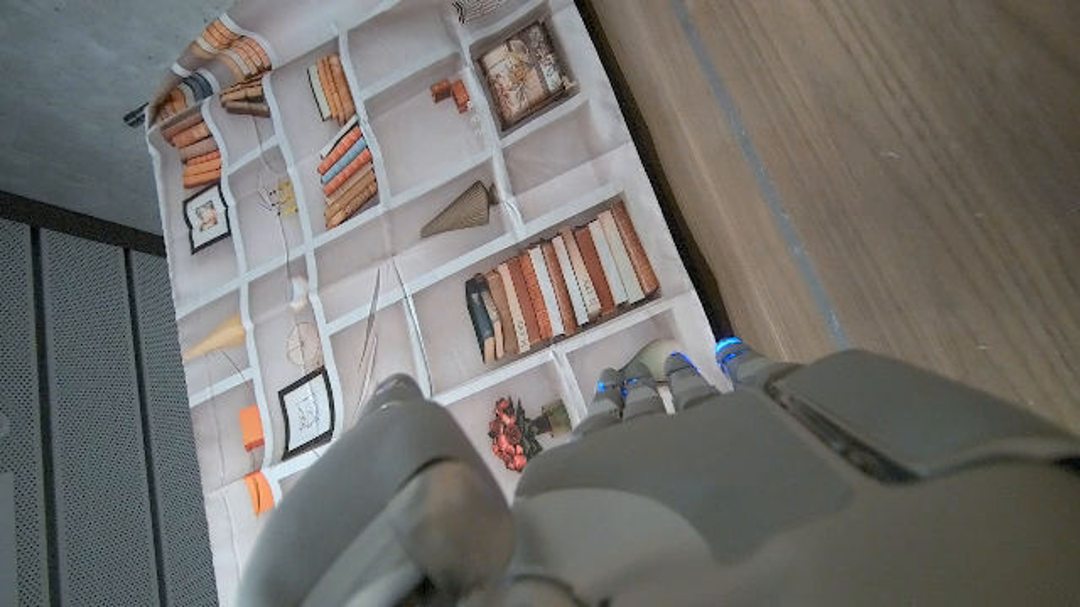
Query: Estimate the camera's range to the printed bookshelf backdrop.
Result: 589 millimetres
